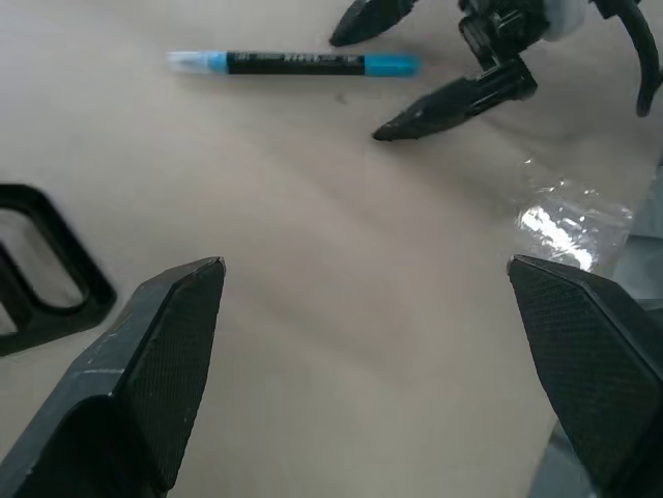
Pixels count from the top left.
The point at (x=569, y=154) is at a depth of 9.4 inches.
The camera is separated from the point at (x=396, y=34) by 10.1 inches.
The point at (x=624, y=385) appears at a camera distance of 2.4 inches.
